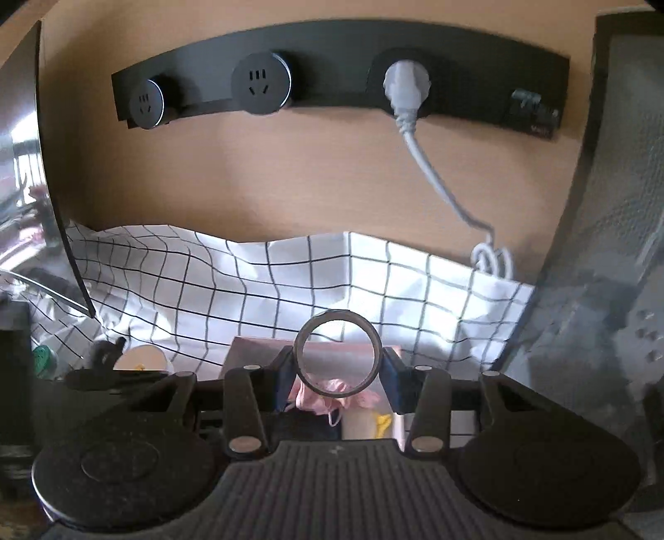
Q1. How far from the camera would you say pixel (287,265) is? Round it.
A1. About 14 inches.

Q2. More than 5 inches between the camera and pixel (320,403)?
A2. Yes.

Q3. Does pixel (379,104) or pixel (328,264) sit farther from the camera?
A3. Pixel (328,264).

